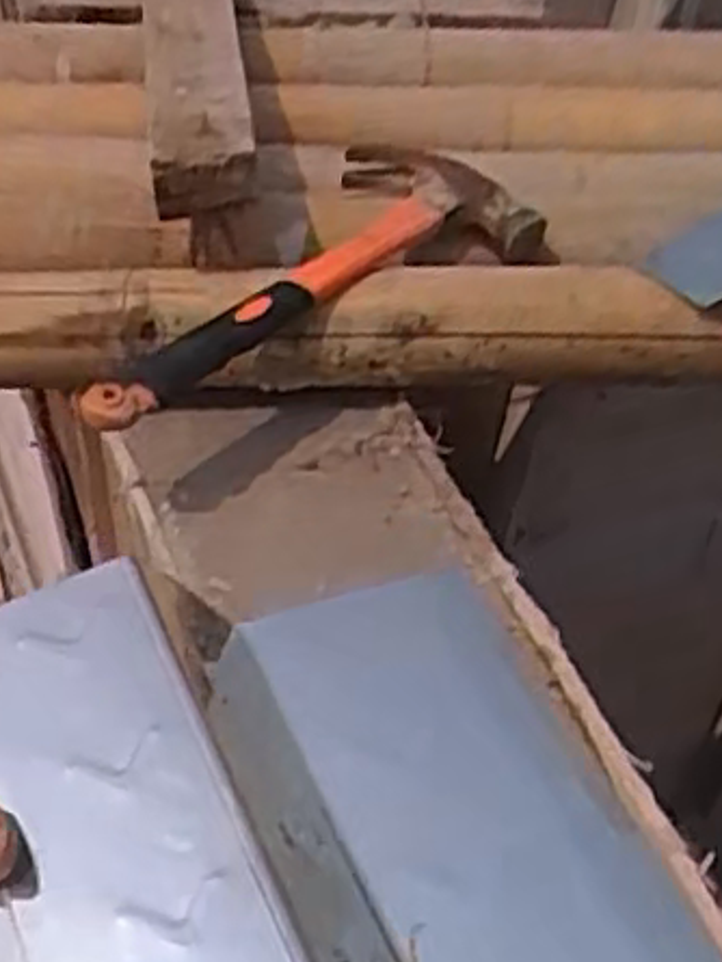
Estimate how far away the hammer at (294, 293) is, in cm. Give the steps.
Opposite edges: (75, 405), (541, 216)
Real size across the line of sight ≈ 28.6 cm
Size in pixels = sqrt((541 - 75)^2 + (405 - 216)^2) = 503 px
Focal length ≈ 1280 px
Distance = focal length * real size / size in pixels = 1280 * 28.6 / 503 = 72.8 cm
